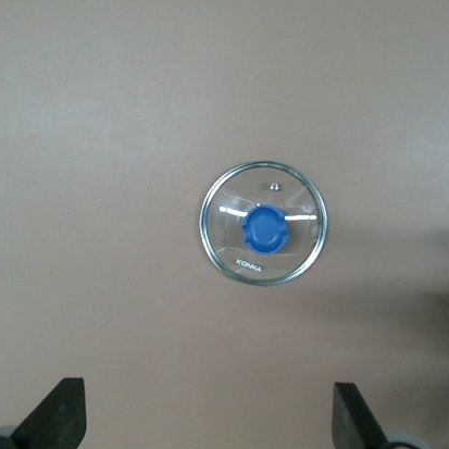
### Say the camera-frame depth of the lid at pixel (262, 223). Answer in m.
0.527

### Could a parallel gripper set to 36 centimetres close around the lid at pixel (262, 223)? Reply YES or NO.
YES.

